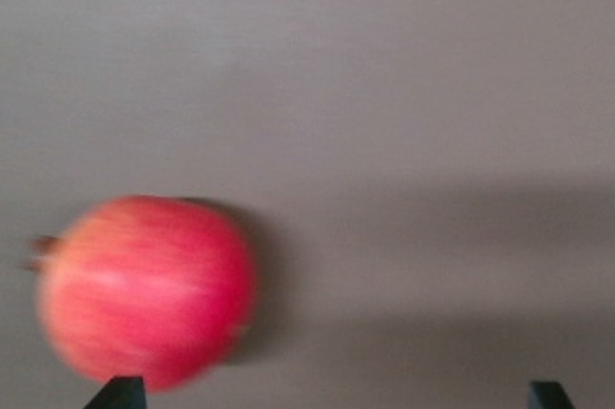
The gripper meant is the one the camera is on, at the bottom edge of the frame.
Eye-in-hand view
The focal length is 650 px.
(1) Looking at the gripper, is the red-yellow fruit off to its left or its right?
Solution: left
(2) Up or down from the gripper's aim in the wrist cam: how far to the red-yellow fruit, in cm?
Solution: up 0.2 cm
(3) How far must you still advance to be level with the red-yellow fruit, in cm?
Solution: 8.8 cm
